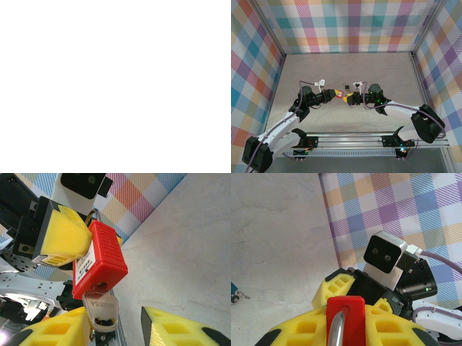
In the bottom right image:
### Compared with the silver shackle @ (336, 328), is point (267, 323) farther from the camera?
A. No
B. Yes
B

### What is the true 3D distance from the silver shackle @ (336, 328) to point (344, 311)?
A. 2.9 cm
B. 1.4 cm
B

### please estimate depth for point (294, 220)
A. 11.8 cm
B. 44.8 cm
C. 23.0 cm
B

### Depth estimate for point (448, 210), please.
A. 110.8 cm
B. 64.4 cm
B

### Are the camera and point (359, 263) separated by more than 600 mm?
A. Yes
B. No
A

